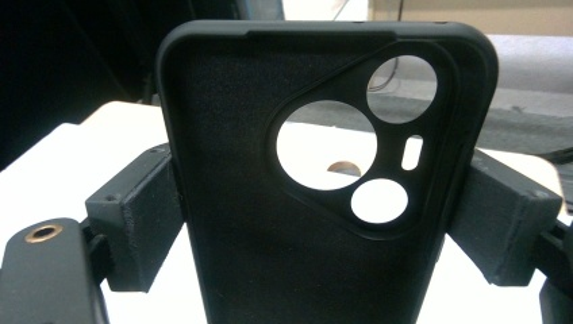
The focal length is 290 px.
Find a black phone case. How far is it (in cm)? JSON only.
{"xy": [302, 265], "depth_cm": 9.5}
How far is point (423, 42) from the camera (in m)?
0.068
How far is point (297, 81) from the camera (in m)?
0.073
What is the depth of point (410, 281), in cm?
9.5
